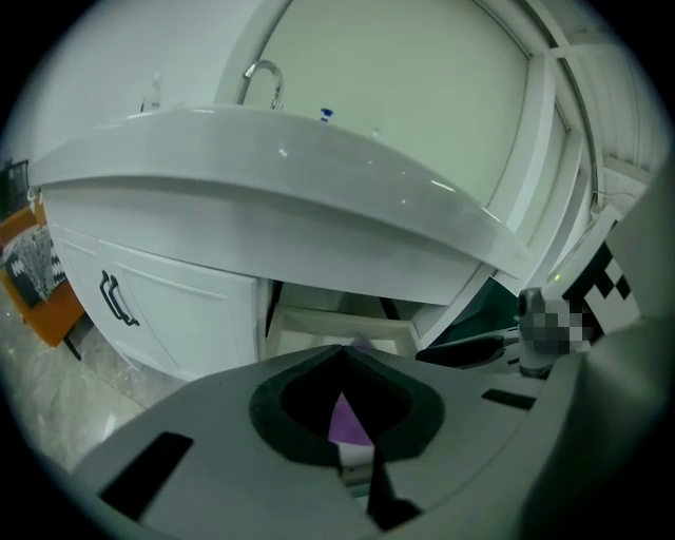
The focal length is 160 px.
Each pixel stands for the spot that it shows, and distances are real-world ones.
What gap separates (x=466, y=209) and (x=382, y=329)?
23.6cm

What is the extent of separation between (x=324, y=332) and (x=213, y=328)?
0.587 feet

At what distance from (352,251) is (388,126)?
0.516 m

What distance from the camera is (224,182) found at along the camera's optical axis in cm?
7.6

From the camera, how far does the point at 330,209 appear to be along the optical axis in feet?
0.413

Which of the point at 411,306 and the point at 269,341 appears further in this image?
the point at 411,306

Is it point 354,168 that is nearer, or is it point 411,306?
point 354,168

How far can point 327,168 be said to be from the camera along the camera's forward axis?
0.080 metres

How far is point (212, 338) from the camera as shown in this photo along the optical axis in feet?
0.676

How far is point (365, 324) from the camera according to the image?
25.9cm

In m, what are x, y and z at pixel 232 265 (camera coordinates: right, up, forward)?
(-0.109, 0.004, 0.145)

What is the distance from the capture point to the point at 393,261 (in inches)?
6.54

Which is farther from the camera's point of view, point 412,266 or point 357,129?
point 357,129

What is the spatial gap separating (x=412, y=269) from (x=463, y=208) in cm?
9.0

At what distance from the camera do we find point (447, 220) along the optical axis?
0.107 m

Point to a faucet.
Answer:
(277, 83)

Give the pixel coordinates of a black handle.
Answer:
(116,301)

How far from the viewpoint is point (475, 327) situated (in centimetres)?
55.6

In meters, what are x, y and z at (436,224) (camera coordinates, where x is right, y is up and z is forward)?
(0.073, 0.034, 0.108)
